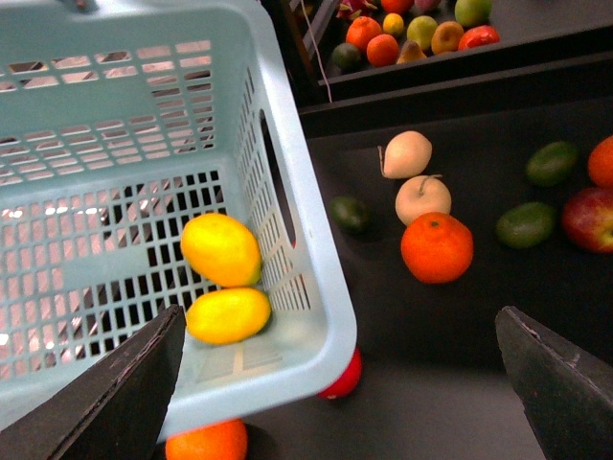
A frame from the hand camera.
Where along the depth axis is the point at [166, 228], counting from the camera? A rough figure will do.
418 mm from the camera.
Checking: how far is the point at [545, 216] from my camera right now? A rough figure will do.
Approximately 520 mm.
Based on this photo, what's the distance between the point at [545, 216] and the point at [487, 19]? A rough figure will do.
Estimated: 750 mm.
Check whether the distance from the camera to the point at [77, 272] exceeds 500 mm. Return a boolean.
False
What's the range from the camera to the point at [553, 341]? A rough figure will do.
I'd estimate 81 mm.
